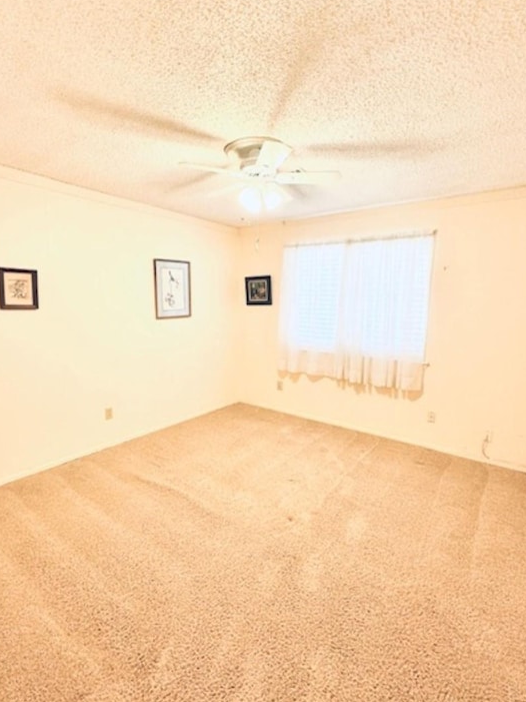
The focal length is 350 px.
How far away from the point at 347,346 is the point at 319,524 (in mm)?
1887

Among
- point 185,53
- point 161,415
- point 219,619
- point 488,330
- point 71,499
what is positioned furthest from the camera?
point 161,415

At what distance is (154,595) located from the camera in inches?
65.0

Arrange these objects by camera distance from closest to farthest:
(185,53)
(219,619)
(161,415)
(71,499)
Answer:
(185,53) < (219,619) < (71,499) < (161,415)

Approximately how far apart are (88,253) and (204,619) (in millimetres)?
2757

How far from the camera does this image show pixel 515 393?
2.88m

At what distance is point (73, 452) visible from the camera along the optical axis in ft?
9.87

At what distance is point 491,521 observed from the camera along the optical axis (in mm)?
2227

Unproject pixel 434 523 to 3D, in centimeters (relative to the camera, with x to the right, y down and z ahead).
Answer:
(107, 107, 220)

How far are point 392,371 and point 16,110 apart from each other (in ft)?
10.9

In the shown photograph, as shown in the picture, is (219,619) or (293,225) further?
(293,225)

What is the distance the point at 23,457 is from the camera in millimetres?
2700

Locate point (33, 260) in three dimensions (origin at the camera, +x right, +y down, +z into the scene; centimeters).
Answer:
(-177, -70, 262)

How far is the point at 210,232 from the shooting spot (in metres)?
4.05

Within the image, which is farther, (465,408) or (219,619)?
(465,408)

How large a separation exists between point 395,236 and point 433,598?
2780 mm

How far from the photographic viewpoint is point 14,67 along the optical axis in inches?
52.5

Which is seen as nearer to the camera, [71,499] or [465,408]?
[71,499]

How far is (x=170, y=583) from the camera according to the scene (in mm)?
1717

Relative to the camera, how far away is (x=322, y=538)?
2.07 meters

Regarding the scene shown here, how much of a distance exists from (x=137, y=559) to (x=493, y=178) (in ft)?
11.3

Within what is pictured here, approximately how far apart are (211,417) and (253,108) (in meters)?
3.21

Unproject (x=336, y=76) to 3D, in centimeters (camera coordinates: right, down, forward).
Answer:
(30, -111, 137)
